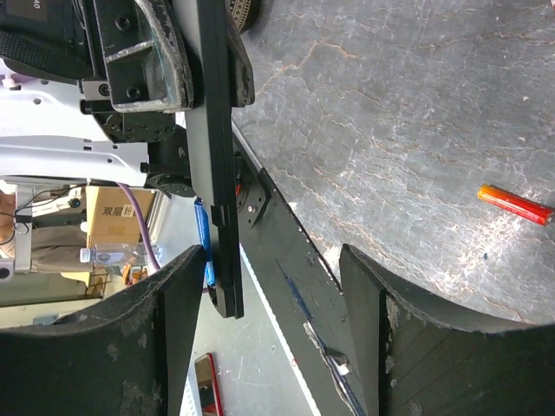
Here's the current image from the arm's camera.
Tell me if point (290, 366) is farther away than point (539, 402). Answer: Yes.
Tell me if point (221, 281) is farther away than point (297, 133). Answer: No.
Tell me if point (217, 257) is farther away than point (326, 239). Answer: No.
How far would I have to move to get from point (217, 257) to point (486, 87) in a straight line? Answer: 22.4 cm.
please estimate depth for point (486, 87) Answer: 23.5 cm.
Distance from point (290, 366) to point (297, 133)? Answer: 28.0 cm.
